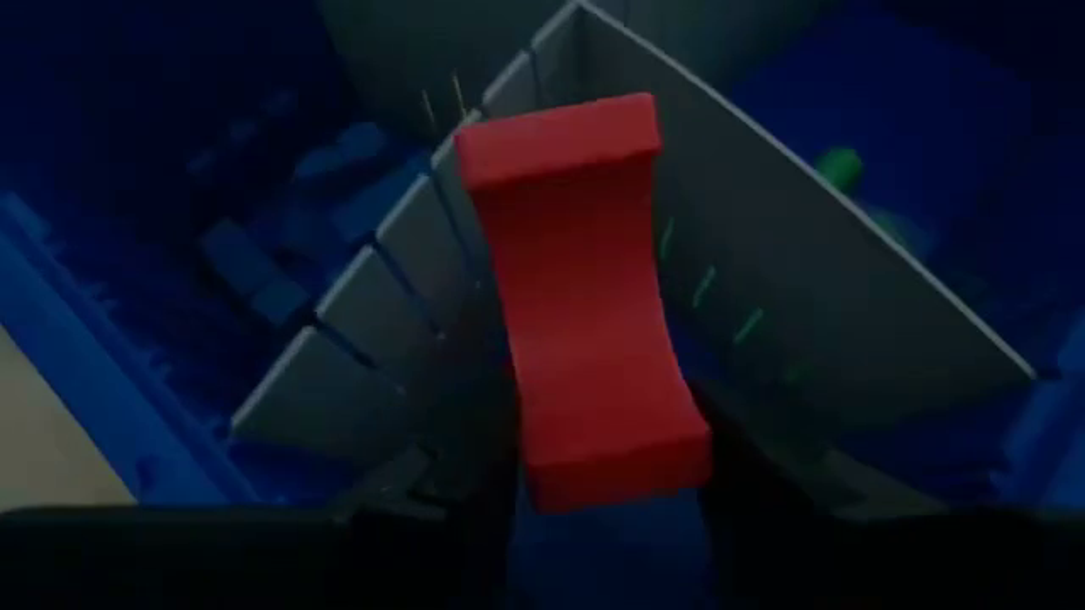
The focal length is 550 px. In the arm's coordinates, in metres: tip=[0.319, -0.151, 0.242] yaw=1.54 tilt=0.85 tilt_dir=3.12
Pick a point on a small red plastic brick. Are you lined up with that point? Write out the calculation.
Small red plastic brick: at (584, 305)
Where the gripper would land if lowered vertically: (599, 399)
Offset right in the picture ≈ -0.003 m
Offset up in the picture ≈ 0.012 m
Picture right, in the arm's axes = (cos(yaw), sin(yaw)) = (cos(1.54), sin(1.54)) = (0.031, 1.000)
Picture up, in the arm's axes = (-sin(yaw), cos(yaw)) = (-1.000, 0.031)
Move = offset right · picture right + offset up · picture up = -0.003 · (0.031, 1.000) + 0.012 · (-1.000, 0.031) = (-0.012, -0.003) m
Target = tip + move = (0.319, -0.151) + (-0.012, -0.003) = (0.307, -0.154) m
Distance to move = √((-0.012)² + (-0.003)²) = 0.012 m
Lined up (within 0.02 m)? 0.012 < 0.02, so yes
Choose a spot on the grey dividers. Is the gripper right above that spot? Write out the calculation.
Grey dividers: at (407, 287)
Where the gripper would land if lowered vertically: (599, 399)
Offset right in the picture ≈ -0.064 m
Offset up in the picture ≈ 0.071 m
Picture right, in the arm's axes = (cos(yaw), sin(yaw)) = (cos(1.54), sin(1.54)) = (0.031, 1.000)
Picture up, in the arm's axes = (-sin(yaw), cos(yaw)) = (-1.000, 0.031)
Move = offset right · picture right + offset up · picture up = -0.064 · (0.031, 1.000) + 0.071 · (-1.000, 0.031) = (-0.073, -0.062) m
Target = tip + move = (0.319, -0.151) + (-0.073, -0.062) = (0.246, -0.213) m
Distance to move = √((-0.073)² + (-0.062)²) = 0.096 m
Lined up (within 0.02 m)? 0.096 ≥ 0.02, so no
